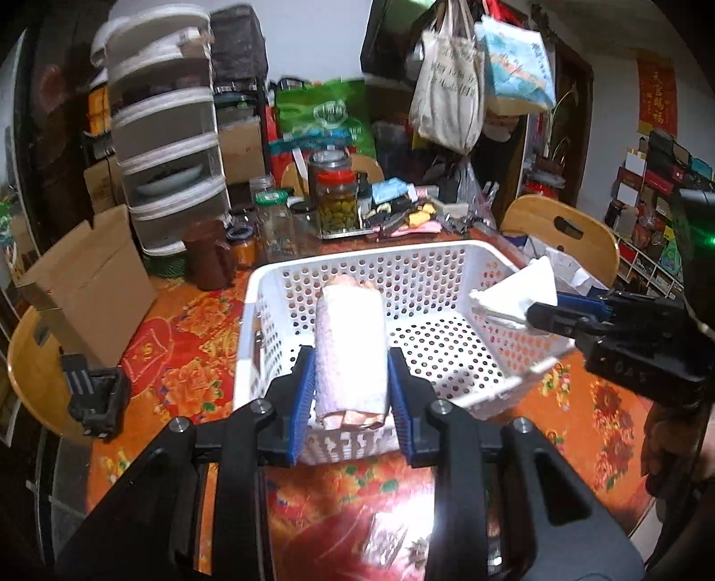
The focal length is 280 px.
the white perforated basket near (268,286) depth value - 0.31 m
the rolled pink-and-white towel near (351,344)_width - 0.03 m
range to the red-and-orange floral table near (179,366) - 0.33 m
